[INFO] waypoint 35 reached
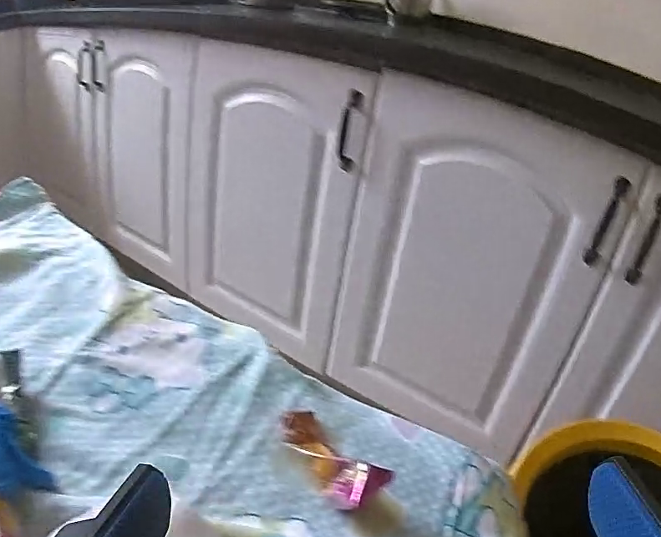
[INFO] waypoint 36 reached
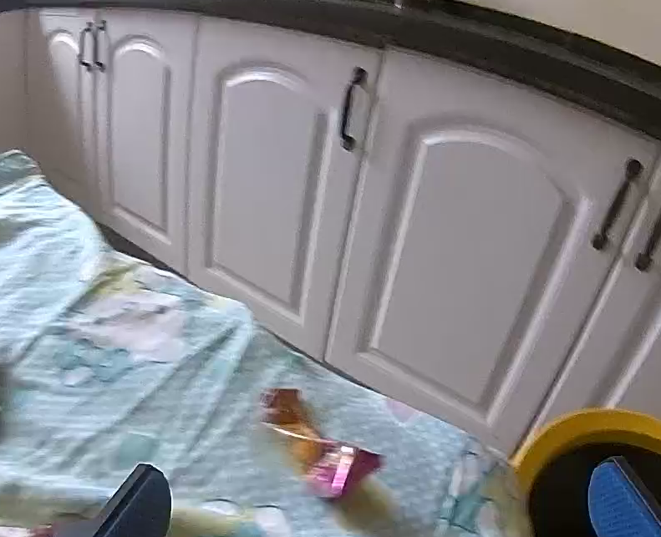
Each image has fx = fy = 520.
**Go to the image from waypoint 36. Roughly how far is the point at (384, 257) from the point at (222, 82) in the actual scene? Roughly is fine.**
About 17 in, straight-line.

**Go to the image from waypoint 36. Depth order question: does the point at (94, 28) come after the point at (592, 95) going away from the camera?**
yep

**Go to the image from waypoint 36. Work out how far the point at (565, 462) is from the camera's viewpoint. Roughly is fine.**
It's about 14 in away.

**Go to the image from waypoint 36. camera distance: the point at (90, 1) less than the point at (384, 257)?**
nope

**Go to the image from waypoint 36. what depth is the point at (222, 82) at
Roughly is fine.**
About 35 in from the camera.

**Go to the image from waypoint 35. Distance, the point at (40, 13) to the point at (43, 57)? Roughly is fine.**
That's roughly 6 in.

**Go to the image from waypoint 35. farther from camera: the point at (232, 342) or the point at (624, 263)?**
The point at (624, 263), by depth.

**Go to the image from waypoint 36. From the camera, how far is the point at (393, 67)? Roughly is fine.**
It's 27 in away.

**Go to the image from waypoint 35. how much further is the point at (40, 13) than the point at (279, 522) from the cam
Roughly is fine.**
Depth difference is 36 in.

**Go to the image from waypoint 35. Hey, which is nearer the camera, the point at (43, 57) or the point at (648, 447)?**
The nearer one is the point at (648, 447).

